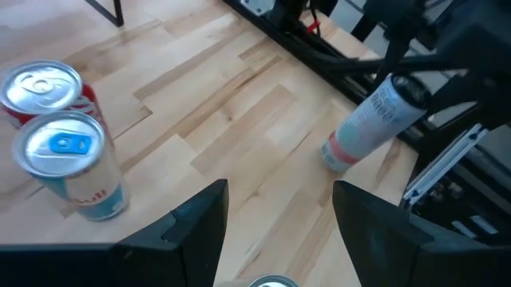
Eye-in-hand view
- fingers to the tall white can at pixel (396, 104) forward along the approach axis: 7.1 inches
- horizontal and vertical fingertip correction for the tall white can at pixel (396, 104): right: 5.5 inches / up: 0.1 inches
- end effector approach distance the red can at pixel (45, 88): 4.3 inches
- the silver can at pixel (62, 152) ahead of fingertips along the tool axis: 2.6 inches
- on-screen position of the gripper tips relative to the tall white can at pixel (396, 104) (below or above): below
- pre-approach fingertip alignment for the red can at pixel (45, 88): left: 7.1 inches / up: 1.1 inches
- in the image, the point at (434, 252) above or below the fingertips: below
